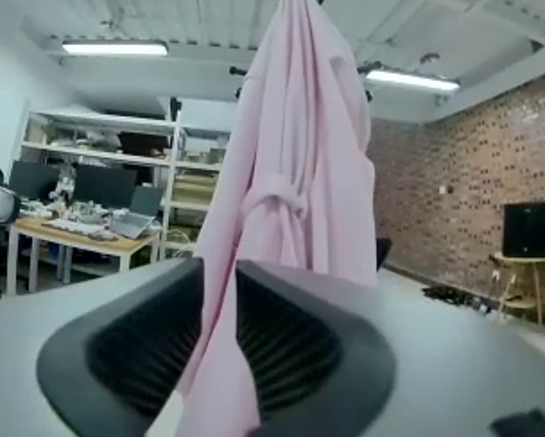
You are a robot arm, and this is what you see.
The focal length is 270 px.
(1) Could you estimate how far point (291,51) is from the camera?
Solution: 0.29 m
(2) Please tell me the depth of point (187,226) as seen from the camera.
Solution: 2.73 m
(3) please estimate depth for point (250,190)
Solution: 0.30 m
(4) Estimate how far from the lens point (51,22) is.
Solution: 1.83 m
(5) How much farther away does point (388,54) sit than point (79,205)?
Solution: 0.58 m
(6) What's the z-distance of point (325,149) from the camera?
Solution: 0.29 m
